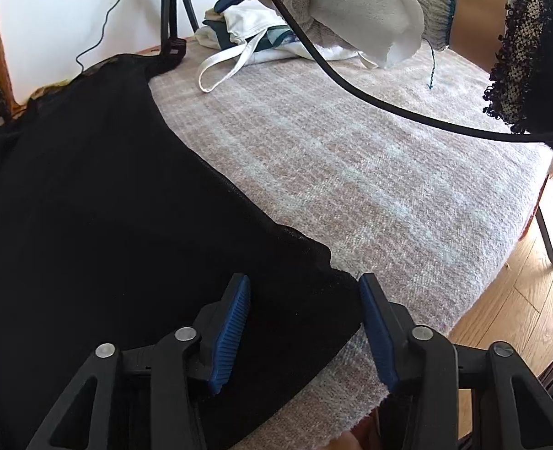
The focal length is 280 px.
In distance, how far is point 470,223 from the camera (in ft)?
0.43

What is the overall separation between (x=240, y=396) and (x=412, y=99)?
0.887 feet

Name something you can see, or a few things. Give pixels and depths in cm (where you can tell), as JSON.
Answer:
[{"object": "checked blanket", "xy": [355, 187], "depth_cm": 15.3}, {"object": "black mesh garment", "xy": [95, 232]}]

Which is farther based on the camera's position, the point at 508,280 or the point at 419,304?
the point at 508,280

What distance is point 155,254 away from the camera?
12.1cm

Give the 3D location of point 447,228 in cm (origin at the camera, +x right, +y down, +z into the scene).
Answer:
(9.3, 0.3, 13.3)

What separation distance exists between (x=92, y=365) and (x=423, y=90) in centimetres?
33.2

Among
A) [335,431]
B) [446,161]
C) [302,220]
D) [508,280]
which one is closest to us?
[335,431]

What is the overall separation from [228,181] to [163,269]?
60mm

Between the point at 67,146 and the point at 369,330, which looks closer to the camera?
the point at 369,330

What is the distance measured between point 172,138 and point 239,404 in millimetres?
164

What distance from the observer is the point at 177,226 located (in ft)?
0.43

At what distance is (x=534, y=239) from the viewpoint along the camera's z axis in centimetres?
50.5

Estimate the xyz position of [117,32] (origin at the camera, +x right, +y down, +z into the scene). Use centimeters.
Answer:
(-30.7, -34.1, 36.5)

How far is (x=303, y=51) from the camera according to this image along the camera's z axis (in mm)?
277

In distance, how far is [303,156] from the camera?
0.17 meters

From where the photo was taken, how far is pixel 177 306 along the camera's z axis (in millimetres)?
107

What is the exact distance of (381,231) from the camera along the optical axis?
133 mm
